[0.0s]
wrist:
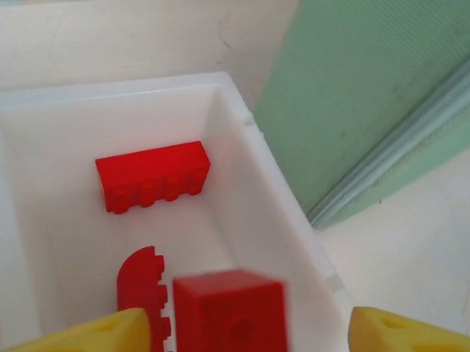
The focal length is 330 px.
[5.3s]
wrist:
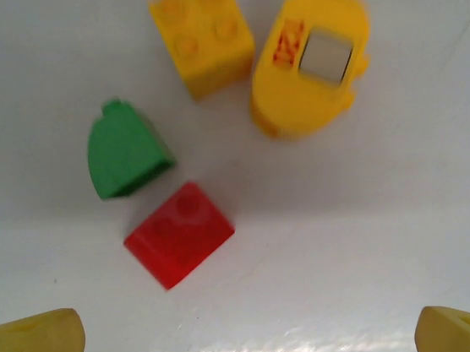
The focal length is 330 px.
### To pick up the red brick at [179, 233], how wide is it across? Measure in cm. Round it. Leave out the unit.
4

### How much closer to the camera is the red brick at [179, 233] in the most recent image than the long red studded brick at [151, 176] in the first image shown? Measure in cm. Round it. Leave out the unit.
4

